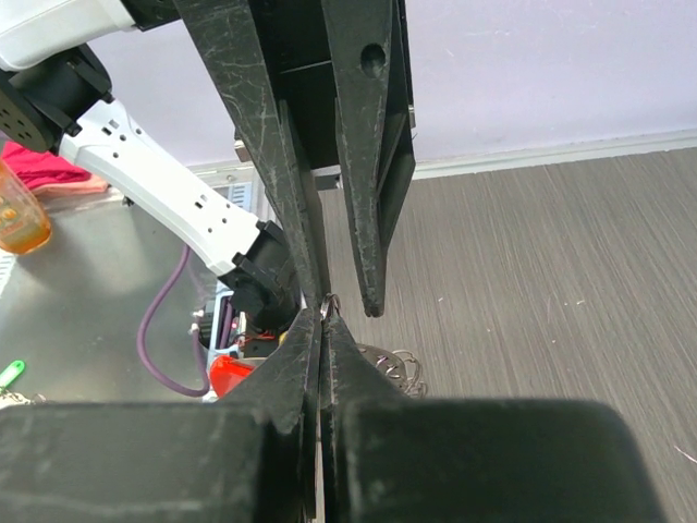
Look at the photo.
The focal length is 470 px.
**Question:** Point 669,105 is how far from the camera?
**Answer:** 75.8 centimeters

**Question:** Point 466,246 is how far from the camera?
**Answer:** 64.7 centimeters

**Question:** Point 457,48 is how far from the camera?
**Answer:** 66.2 centimeters

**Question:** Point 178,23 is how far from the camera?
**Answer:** 61.1 centimeters

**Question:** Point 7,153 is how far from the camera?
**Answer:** 80.8 centimeters

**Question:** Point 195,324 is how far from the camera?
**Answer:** 60.6 centimeters

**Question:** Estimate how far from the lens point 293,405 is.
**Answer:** 7.6 centimeters

